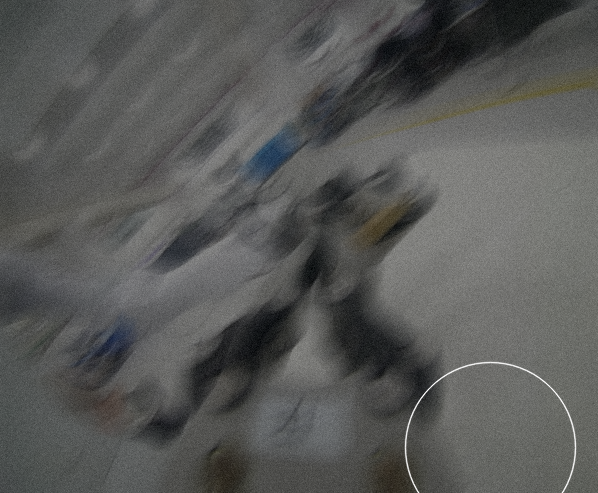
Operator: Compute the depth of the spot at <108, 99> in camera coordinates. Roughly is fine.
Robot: 367 cm.
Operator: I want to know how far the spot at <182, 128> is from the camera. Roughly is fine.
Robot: 627 cm.
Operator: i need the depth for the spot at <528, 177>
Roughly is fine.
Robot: 30 cm.
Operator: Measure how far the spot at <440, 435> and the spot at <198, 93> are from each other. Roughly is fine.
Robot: 721 cm.
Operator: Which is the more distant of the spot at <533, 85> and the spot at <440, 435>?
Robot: The spot at <533, 85>.
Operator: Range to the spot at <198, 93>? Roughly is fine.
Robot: 563 cm.
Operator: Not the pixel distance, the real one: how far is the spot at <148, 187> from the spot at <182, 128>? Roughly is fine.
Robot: 203 cm.
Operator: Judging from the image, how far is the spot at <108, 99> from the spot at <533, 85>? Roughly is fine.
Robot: 593 cm.
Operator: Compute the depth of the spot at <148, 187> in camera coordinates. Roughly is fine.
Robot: 635 cm.
